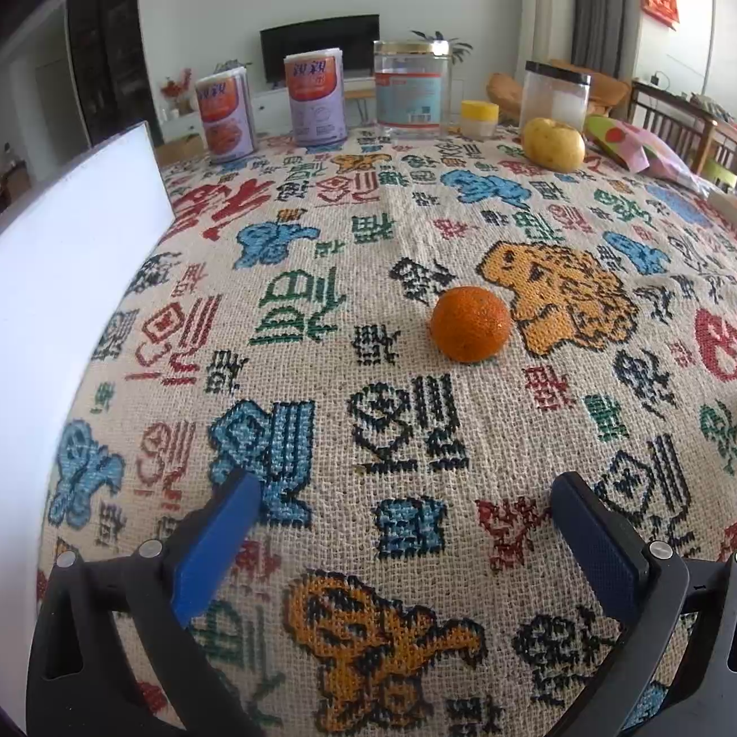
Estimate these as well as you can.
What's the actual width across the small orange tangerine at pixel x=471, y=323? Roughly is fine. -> Around 3 centimetres
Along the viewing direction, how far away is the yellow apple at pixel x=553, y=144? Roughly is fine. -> Around 26 centimetres
